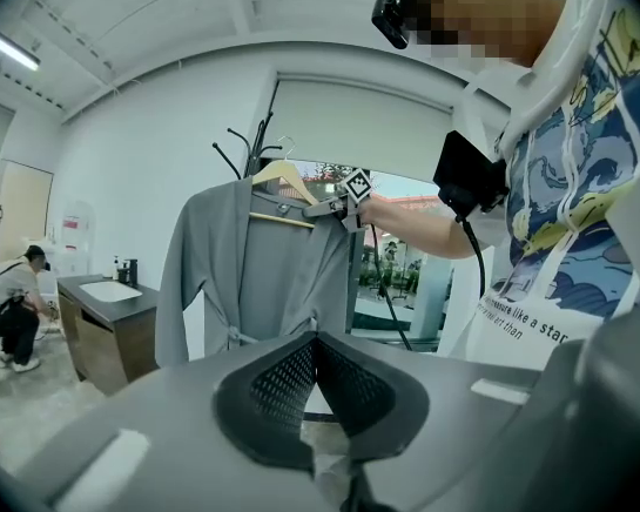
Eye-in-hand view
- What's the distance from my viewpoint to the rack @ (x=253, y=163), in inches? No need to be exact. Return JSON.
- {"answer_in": 28}
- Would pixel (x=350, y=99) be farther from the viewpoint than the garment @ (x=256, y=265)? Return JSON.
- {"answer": true}
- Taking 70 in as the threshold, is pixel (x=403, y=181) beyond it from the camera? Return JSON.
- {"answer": false}
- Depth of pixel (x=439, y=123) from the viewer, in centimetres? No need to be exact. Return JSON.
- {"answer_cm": 110}
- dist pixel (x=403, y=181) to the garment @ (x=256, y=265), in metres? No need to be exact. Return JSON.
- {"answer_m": 1.25}
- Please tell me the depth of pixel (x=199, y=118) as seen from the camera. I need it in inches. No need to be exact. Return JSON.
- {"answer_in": 36}
